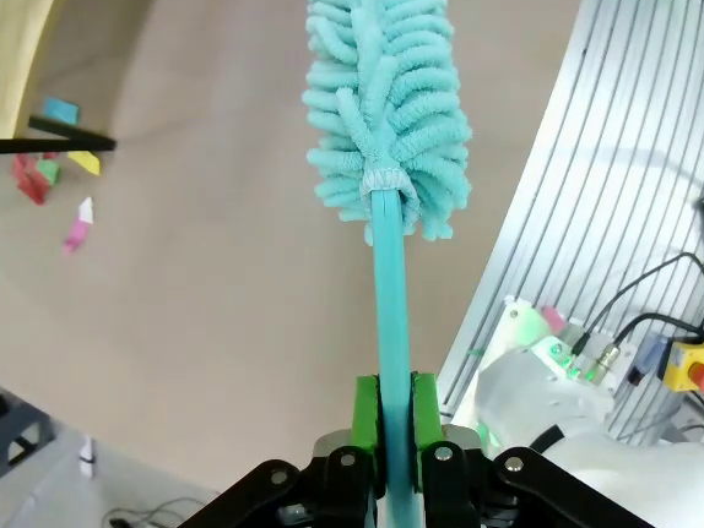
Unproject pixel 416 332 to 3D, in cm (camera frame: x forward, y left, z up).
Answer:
(44.1, -6.4, -6.9)

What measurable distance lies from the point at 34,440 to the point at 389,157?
6.840 feet

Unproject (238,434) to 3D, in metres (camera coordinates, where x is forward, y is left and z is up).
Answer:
(0.475, 0.131, -0.194)

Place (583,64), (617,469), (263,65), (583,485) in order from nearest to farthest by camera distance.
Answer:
(583,485) < (617,469) < (263,65) < (583,64)

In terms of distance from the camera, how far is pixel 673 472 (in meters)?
0.253

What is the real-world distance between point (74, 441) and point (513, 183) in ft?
6.279

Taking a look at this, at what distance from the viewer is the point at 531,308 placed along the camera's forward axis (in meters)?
0.567

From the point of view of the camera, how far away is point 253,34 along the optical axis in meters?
0.377

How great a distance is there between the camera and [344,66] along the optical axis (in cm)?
14.3

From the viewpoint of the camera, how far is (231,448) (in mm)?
480

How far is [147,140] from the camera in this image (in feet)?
1.319

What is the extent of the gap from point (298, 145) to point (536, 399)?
0.385 meters

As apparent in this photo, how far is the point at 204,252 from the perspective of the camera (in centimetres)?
42.7

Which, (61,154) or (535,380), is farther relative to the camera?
(535,380)

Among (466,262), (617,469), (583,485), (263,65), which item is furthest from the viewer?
(466,262)

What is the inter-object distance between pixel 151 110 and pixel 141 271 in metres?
0.165

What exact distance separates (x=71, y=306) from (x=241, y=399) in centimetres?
22.7

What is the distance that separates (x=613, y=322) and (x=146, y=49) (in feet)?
2.245

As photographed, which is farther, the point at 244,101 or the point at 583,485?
the point at 244,101

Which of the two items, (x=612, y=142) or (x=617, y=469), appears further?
(x=612, y=142)

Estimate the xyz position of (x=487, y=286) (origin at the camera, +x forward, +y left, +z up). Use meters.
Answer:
(0.565, -0.177, -0.029)

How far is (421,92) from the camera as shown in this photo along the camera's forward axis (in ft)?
0.455

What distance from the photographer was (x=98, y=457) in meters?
1.541
